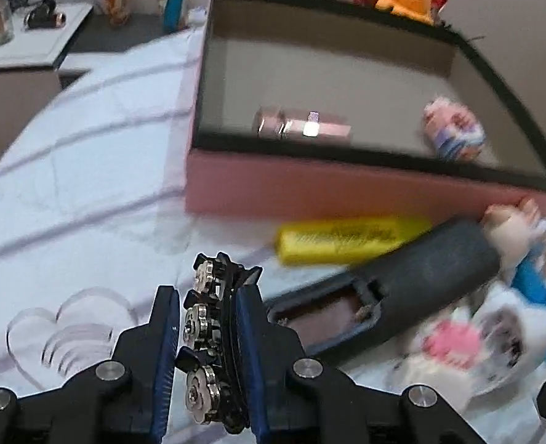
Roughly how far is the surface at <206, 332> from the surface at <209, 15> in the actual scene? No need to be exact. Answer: 25 centimeters
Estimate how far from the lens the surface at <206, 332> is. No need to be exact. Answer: 12 centimeters
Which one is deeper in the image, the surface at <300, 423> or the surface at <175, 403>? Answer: The surface at <175, 403>
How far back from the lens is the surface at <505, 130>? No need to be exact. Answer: 30 centimeters
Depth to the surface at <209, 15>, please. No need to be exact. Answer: 27 centimeters
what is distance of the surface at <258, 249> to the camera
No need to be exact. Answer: 21 centimeters
